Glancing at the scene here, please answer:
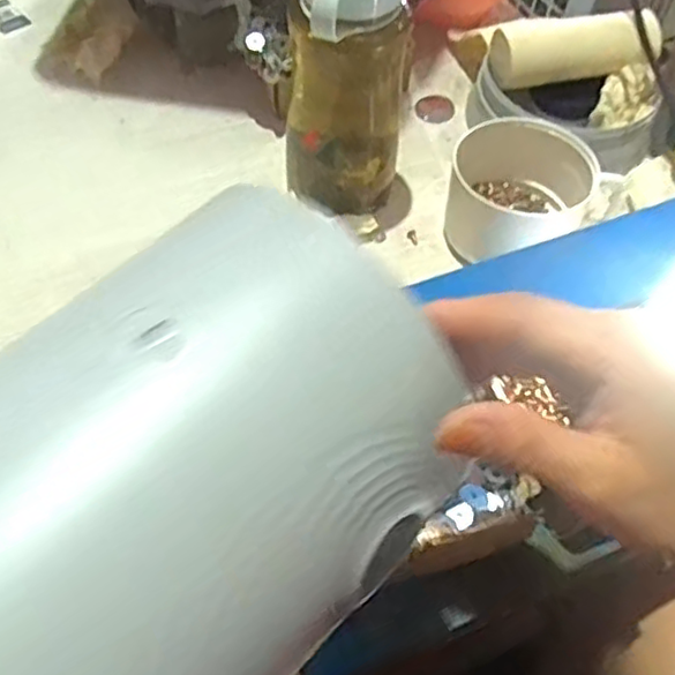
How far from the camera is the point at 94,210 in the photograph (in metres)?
0.616

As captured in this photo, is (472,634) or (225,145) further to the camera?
(472,634)

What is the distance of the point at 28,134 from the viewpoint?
662mm

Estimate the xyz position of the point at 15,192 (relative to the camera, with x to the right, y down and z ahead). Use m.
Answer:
(-0.275, -0.124, 0.625)

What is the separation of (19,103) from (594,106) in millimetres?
531

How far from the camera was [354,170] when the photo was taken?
1.992 ft

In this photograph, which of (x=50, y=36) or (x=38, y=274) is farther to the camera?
(x=50, y=36)

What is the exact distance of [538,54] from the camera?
2.037ft

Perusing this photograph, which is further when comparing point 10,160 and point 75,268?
point 10,160

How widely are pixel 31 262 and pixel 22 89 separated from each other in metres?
0.217

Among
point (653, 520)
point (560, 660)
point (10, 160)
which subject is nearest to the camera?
point (653, 520)

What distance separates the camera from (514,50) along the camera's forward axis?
2.038 feet

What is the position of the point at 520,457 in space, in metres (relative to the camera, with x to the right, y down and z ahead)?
(0.058, 0.038, 0.235)

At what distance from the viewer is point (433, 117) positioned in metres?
0.721

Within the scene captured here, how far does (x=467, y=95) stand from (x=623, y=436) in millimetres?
545

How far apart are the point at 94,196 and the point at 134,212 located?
0.134 ft

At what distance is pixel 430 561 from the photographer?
1.337ft

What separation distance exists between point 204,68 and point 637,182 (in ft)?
1.403

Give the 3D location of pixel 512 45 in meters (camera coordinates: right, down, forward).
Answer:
(0.150, -0.250, 0.620)

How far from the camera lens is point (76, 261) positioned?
0.583 meters

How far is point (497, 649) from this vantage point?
103.8 centimetres

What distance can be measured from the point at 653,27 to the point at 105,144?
49.8 centimetres

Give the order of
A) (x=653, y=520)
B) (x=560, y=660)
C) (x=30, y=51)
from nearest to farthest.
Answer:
(x=653, y=520), (x=30, y=51), (x=560, y=660)
